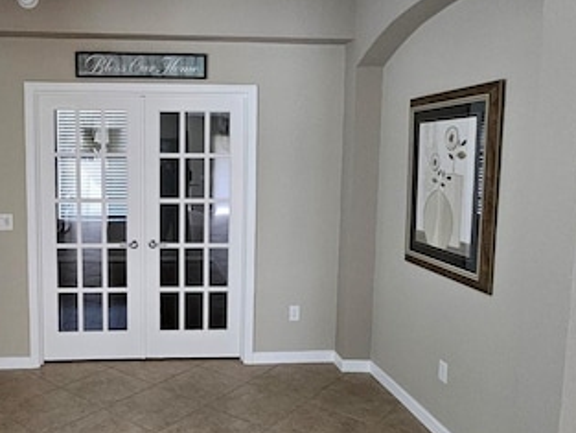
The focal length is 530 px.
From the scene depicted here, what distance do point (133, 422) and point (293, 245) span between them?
1.66 meters

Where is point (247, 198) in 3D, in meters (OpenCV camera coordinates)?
(-0.31, -0.13, 3.81)

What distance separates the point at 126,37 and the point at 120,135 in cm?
64

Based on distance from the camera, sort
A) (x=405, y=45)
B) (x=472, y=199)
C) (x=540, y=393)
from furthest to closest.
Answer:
(x=405, y=45) → (x=472, y=199) → (x=540, y=393)

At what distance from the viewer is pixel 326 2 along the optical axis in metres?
3.61

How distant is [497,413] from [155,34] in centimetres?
282

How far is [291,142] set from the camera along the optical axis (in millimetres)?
3831

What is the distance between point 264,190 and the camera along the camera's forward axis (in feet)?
12.5

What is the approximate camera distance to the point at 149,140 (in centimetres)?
360

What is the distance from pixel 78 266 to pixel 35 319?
48cm

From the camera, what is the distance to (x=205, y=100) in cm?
366

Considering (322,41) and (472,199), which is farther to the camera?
(322,41)

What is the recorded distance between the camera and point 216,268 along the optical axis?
385 centimetres

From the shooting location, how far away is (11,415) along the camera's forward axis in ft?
9.38

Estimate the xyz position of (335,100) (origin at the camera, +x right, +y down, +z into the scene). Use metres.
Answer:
(0.30, -0.82, 3.89)

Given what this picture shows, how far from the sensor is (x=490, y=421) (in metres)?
2.71

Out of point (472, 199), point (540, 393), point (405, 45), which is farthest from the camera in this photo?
point (405, 45)

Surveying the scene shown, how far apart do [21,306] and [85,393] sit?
794 mm

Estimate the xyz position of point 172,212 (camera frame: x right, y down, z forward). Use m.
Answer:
(-0.84, -0.03, 3.72)

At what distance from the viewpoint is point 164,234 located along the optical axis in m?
3.72

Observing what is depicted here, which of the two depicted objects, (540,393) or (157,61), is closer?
(540,393)

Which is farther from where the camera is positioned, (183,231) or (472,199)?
(183,231)

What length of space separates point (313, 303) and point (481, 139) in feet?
5.82
